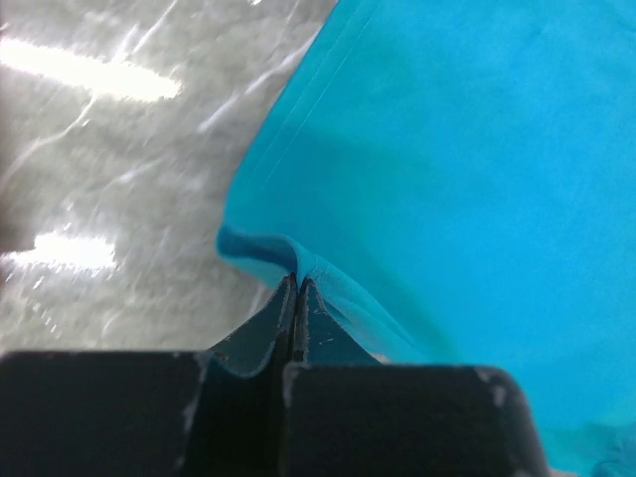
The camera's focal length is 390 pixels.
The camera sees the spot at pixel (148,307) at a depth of 202 mm.
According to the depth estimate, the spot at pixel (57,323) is 189 mm from the camera.
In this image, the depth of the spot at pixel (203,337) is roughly 217 mm.
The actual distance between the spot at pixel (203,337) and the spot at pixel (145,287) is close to 43 mm.
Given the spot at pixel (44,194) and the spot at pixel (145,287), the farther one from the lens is the spot at pixel (145,287).
